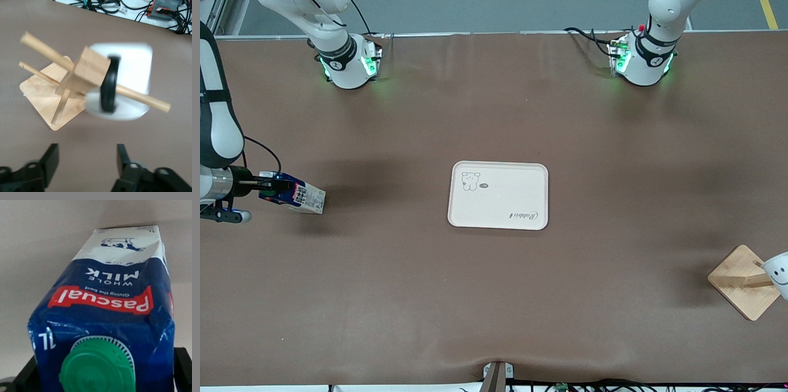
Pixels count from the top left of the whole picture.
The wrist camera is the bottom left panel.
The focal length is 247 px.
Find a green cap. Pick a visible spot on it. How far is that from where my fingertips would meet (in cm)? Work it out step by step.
Where the fingertips would meet: pixel (112, 354), depth ≈ 16.4 cm
Green cap: pixel (97, 377), depth ≈ 10.0 cm
Ahead = object depth − fingertip depth = 10.0 − 16.4 = -6.4 cm
Right of the fingertips ≈ -0.2 cm
Down from the fingertips ≈ -1.4 cm
Distance = √(ahead² + right² + down²) = √((-6.4)² + (-0.2)² + (-1.4)²) = 6.6 cm
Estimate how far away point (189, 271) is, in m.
0.295
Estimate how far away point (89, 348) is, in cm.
9.7
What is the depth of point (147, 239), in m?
0.222
